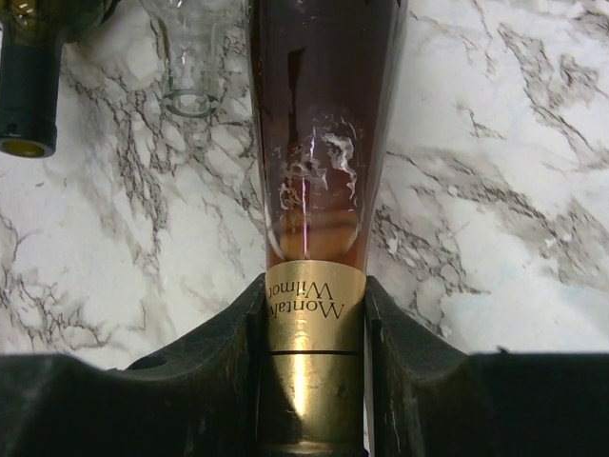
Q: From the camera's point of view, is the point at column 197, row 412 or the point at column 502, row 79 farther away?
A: point at column 502, row 79
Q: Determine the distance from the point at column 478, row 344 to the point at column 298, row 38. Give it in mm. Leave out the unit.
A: 181
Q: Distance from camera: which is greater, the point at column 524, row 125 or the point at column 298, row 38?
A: point at column 524, row 125
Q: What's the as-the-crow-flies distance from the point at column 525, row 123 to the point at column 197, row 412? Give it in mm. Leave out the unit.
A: 240
